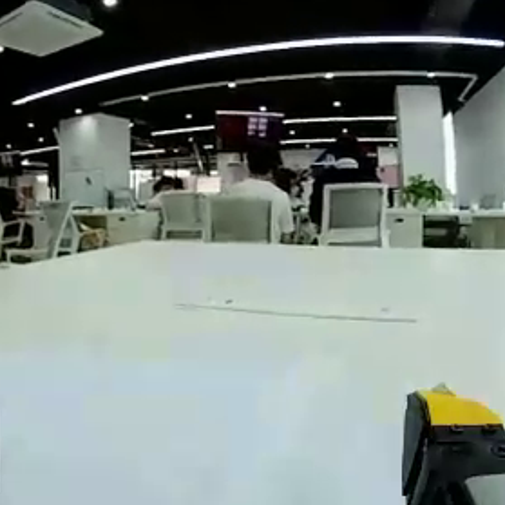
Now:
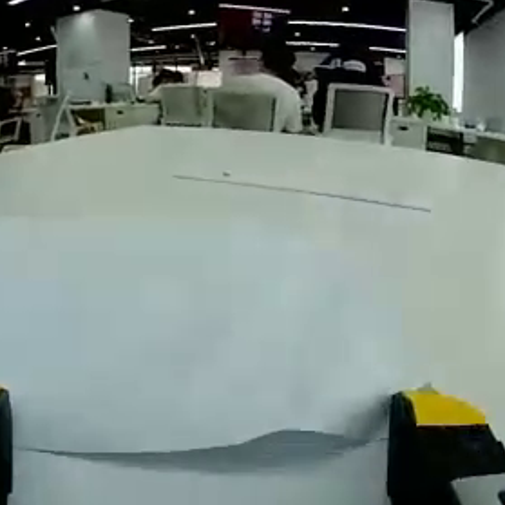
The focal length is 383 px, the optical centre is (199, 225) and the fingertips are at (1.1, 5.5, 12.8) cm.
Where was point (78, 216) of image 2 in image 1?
[89, 348]
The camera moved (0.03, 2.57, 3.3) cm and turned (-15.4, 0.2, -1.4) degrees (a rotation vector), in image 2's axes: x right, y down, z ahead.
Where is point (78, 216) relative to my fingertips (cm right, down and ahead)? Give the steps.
Match in image 1: (89, 348)
Lens distortion: too large to triangulate
Depth ~ 31.2 cm
Right of the camera ~ -10.2 cm
Down from the camera ~ -0.8 cm
Offset = (right, down, depth) - fingertips = (-10.2, -0.8, 31.2) - (1.1, 5.5, 12.8) = (-11.3, -6.3, 18.4) cm
Between the fingers? no
